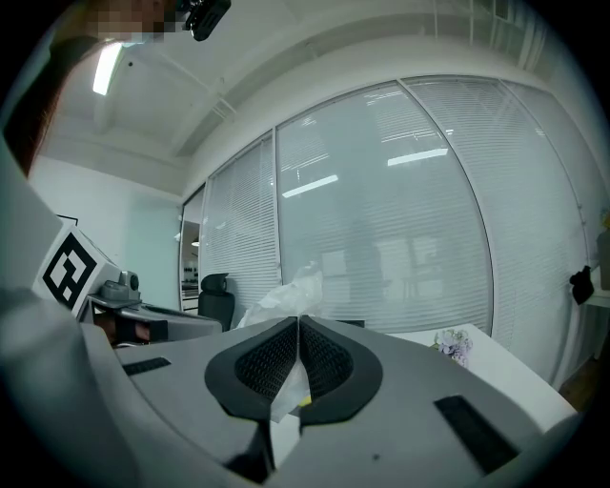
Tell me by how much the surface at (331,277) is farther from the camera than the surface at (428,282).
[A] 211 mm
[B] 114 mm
[A] 211 mm
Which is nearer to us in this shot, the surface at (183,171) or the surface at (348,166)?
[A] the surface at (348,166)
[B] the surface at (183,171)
[A] the surface at (348,166)
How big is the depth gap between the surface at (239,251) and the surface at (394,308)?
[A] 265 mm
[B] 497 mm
[B] 497 mm
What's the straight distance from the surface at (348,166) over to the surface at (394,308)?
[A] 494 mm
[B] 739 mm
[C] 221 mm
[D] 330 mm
[B] 739 mm
